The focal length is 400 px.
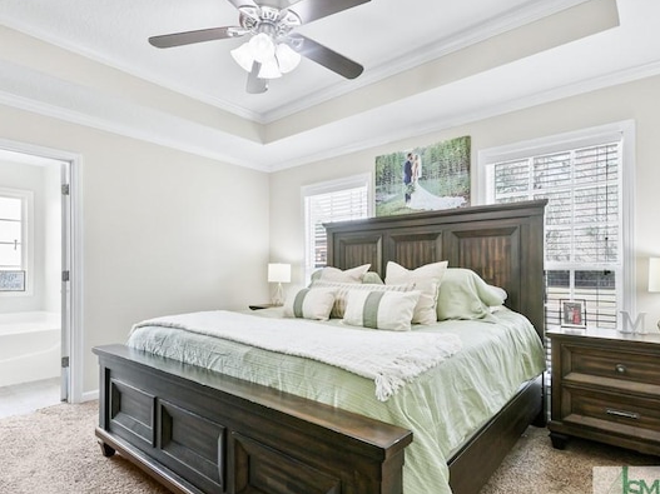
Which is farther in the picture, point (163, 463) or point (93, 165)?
point (93, 165)

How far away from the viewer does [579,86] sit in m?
2.98

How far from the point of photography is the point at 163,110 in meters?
3.41

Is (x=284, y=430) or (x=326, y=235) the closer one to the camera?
(x=284, y=430)

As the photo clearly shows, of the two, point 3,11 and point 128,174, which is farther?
point 128,174

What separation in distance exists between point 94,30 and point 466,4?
2.46 metres

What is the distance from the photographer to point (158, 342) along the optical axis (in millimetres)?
2253

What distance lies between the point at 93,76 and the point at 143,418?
251 cm

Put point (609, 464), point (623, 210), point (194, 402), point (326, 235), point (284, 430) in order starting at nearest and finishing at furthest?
point (284, 430) < point (194, 402) < point (609, 464) < point (623, 210) < point (326, 235)

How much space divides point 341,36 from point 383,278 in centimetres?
205

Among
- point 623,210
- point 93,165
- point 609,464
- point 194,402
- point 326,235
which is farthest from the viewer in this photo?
point 326,235

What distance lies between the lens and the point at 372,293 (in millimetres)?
2569

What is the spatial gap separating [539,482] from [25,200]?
263 inches

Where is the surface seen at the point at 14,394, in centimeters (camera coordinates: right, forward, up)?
(-300, 368, -141)

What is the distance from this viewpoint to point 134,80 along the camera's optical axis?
128 inches

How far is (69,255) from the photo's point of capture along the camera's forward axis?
340 centimetres

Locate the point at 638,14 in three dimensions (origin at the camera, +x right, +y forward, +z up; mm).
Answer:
(1643, 2183, 1243)

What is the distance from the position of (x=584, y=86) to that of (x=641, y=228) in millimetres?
1098

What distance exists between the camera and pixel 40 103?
10.4 feet

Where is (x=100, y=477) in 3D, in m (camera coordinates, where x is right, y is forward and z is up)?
(-1.26, 2.13, -1.27)

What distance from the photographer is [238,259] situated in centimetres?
475

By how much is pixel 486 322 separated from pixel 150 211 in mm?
3206

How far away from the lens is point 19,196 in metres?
5.46
